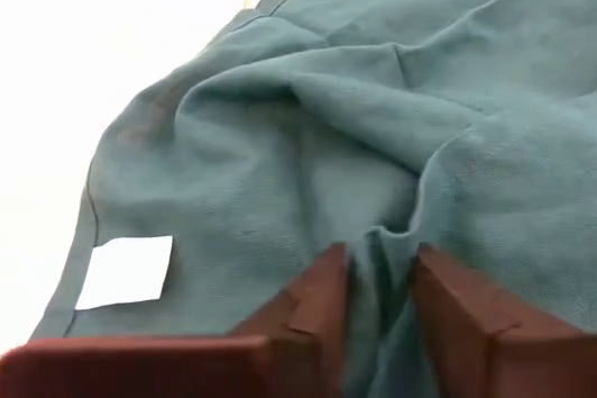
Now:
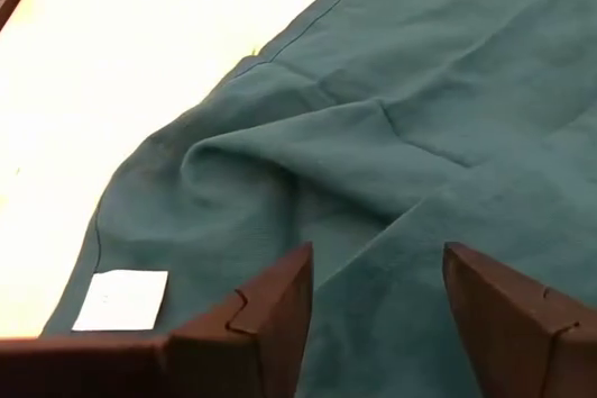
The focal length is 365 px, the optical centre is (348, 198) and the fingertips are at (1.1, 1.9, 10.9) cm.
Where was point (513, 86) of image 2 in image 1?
[533, 43]
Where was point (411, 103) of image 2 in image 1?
[427, 54]
